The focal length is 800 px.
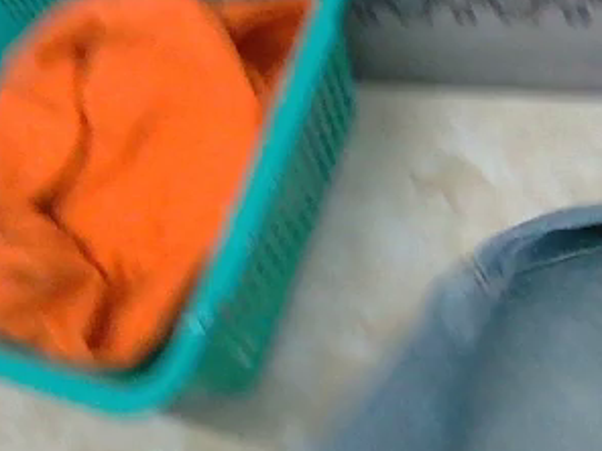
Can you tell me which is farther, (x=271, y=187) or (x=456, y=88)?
(x=456, y=88)

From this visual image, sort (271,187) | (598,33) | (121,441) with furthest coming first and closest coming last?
(121,441)
(598,33)
(271,187)

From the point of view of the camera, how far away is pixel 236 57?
432 mm

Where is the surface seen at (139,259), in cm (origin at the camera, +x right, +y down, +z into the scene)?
(-8.8, 1.9, 44.0)

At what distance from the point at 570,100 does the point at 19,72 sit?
32.8 cm

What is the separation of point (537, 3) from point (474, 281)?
168mm

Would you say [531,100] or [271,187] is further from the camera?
[531,100]

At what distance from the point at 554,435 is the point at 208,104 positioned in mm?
243

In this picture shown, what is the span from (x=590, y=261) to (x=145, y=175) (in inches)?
9.60

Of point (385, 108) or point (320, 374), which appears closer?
point (320, 374)

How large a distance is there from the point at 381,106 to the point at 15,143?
226mm

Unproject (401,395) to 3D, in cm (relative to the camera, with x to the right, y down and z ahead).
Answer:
(3.8, 6.5, 30.0)

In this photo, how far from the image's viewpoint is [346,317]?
42.7cm

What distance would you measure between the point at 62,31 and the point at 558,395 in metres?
0.344

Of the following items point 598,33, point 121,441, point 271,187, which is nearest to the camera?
point 271,187

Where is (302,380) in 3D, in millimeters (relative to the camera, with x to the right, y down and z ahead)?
(1, 83, 421)

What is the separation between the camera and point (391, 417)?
29.5cm

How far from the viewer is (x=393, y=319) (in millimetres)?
414

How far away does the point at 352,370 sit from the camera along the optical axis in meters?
0.410

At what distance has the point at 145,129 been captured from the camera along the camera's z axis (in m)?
0.456

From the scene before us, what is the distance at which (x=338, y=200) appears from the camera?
1.530 ft

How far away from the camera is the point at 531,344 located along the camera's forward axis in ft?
1.038

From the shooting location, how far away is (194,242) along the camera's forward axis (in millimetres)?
415
